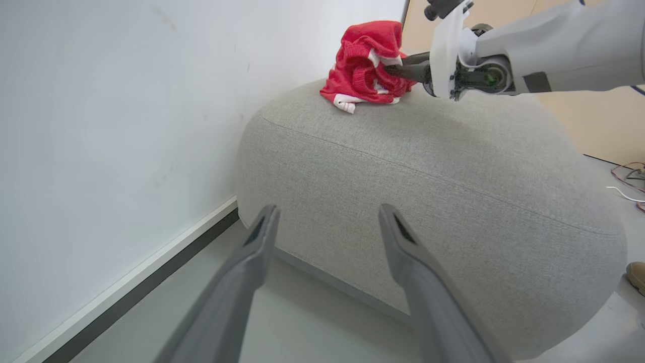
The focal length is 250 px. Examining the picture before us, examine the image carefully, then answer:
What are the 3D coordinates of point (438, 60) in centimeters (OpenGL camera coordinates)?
(13.5, 15.6, -28.4)

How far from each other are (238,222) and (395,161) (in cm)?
47.1

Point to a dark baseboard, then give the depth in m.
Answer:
(155,278), 0.461 m

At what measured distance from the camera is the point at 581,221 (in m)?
0.256

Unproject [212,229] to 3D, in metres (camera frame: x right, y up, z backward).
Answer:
(-0.254, -0.084, -0.562)

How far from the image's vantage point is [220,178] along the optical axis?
0.540 metres

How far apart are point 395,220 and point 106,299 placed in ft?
1.628

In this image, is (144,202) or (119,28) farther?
(144,202)

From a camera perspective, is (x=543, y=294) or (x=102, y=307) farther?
(x=102, y=307)

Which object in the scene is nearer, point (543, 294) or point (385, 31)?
point (543, 294)

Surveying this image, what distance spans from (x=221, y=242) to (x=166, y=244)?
12.6 cm

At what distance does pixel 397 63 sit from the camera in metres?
0.339

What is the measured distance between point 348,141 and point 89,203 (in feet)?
1.190

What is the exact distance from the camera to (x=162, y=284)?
473mm

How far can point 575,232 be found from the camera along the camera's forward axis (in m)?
0.253

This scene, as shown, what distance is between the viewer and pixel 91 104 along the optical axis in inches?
11.28

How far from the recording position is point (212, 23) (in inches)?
15.36

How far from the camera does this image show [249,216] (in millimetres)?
439

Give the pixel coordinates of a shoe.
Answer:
[636, 278]
